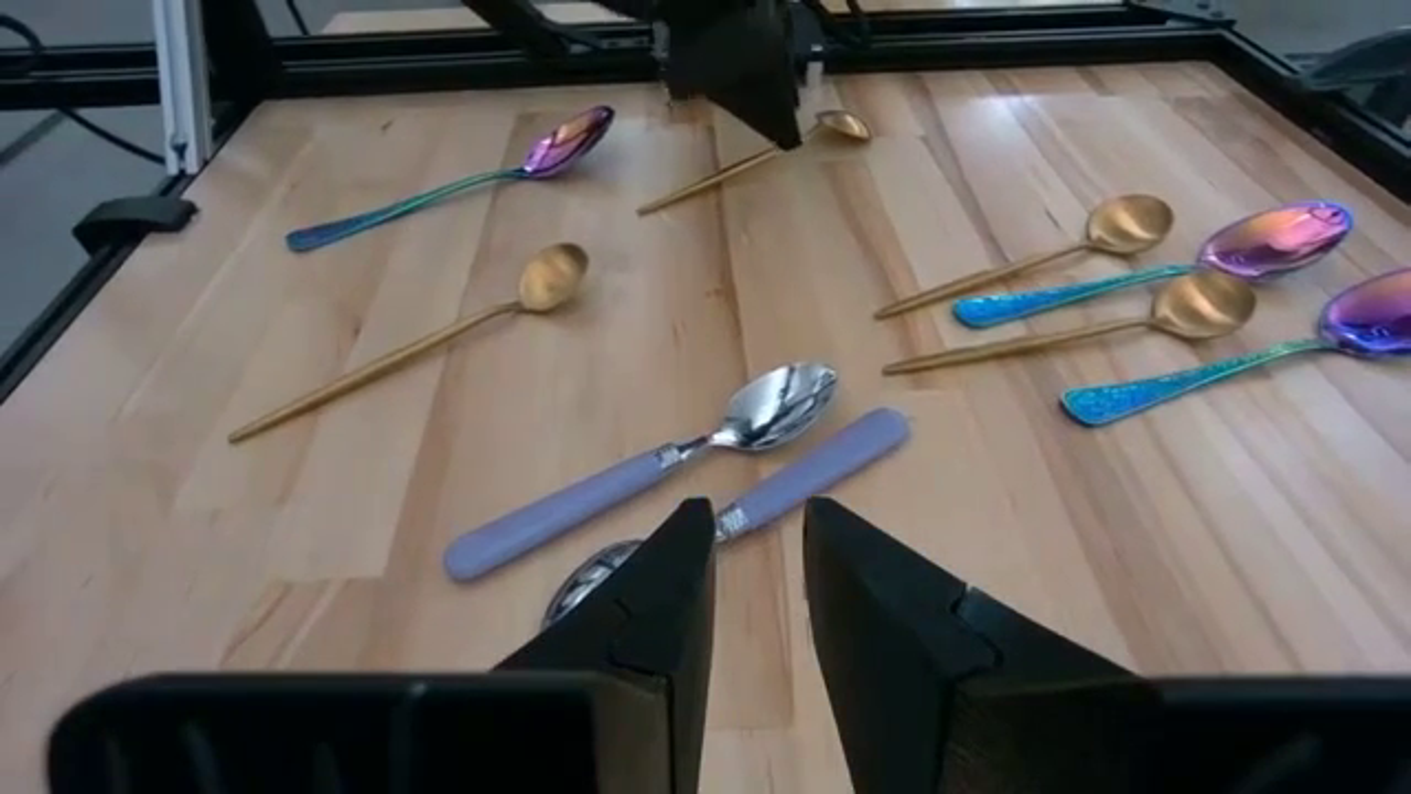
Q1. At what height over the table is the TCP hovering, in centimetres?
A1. I'd estimate 13.5 cm.

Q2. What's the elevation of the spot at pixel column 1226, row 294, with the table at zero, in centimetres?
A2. Its height is 1.8 cm.

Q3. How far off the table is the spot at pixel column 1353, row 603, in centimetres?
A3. Its height is 0.0 cm.

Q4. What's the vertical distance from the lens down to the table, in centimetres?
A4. The camera is at 22.7 cm.

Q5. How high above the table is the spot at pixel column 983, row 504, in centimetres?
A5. Its height is 0.0 cm.

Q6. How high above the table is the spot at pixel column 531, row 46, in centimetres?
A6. Its height is 2.8 cm.

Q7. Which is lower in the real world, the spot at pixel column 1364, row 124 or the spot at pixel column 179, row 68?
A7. The spot at pixel column 1364, row 124 is lower.

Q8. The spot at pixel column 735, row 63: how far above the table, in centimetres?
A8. It's 10.1 cm up.

